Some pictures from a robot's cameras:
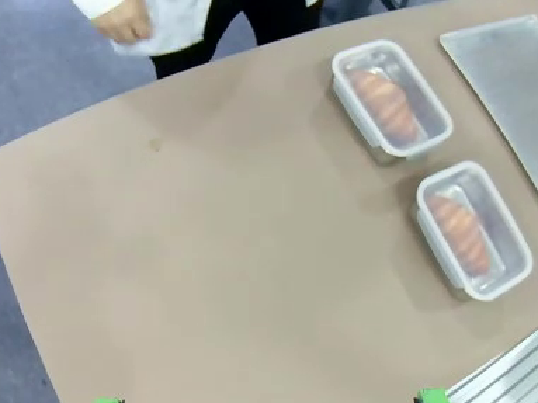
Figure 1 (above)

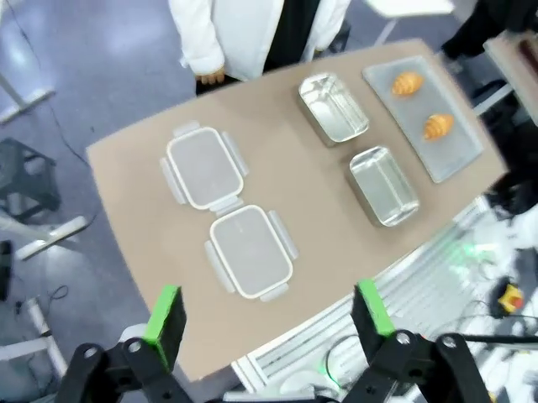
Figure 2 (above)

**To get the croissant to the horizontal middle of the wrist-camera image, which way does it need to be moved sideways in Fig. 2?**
left

